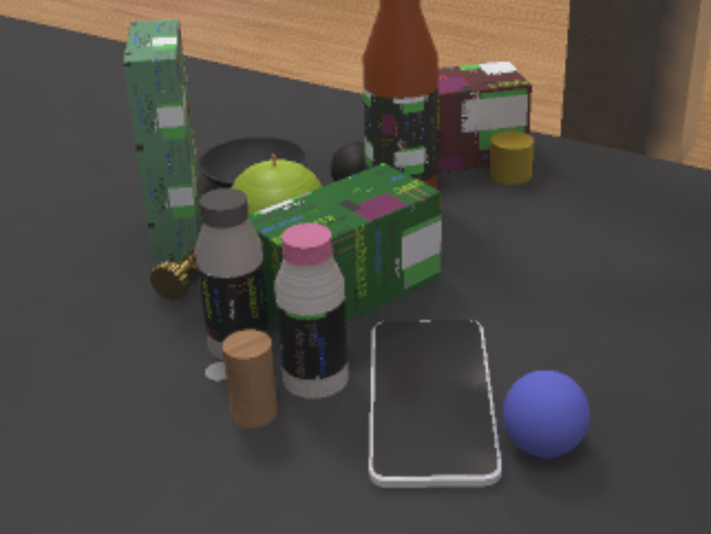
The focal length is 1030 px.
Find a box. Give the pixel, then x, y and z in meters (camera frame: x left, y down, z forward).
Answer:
(164, 137), at (0.139, -0.095, 0.759)

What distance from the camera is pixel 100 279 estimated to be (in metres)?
0.80

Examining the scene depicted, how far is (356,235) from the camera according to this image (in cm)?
71.0

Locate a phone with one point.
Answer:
(431, 407)

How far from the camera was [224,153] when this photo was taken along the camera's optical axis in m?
0.95

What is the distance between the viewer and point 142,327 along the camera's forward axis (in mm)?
744

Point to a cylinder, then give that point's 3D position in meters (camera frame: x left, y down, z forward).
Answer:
(250,378), at (0.063, 0.067, 0.627)
